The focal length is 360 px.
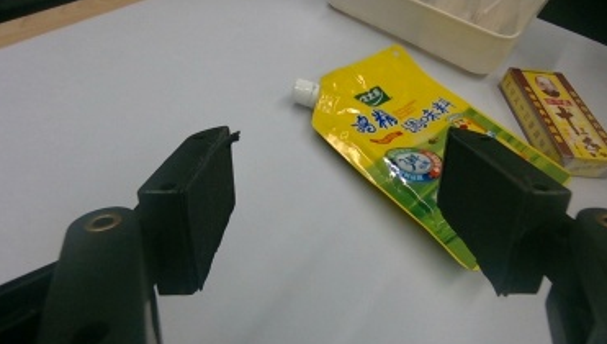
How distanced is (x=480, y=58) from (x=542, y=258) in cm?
33.2

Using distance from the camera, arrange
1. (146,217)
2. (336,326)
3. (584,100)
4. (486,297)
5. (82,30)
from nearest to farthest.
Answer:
(146,217), (336,326), (486,297), (82,30), (584,100)

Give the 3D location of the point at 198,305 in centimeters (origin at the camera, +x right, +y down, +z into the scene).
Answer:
(-5.7, 7.3, 19.7)

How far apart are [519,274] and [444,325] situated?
146 mm

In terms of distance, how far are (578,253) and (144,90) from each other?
311 mm

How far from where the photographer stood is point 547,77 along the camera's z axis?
34.6 centimetres

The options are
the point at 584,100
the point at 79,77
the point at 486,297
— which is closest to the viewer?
the point at 486,297

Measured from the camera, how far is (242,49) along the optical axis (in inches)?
13.96

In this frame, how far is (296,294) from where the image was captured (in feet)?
0.676

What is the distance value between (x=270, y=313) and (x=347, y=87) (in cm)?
20.4

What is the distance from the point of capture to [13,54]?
310mm

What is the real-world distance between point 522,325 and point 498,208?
0.176 metres

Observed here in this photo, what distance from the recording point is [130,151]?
0.848 feet

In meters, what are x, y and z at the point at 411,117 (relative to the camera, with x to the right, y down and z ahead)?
(0.095, -0.048, 0.308)

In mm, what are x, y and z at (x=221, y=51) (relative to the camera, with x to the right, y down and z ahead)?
(-80, -118, 349)

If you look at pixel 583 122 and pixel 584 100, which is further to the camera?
pixel 584 100

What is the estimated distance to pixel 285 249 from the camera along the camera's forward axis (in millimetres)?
223

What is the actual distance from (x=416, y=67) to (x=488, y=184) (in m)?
0.298

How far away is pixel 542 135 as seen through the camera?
0.299 m

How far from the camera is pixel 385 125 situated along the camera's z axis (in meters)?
0.296

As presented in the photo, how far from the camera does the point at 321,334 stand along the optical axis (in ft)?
0.635

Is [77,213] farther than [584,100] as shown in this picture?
No

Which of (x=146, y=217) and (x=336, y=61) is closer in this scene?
(x=146, y=217)
